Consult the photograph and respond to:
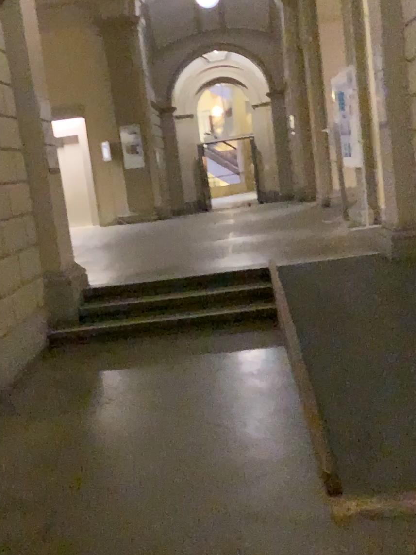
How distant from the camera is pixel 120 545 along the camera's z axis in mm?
2955

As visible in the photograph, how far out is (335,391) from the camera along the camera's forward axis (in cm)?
414

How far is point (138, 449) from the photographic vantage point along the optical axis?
394 centimetres

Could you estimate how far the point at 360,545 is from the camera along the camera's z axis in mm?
2772

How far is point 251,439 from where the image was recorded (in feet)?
12.8

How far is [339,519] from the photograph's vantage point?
2972 mm
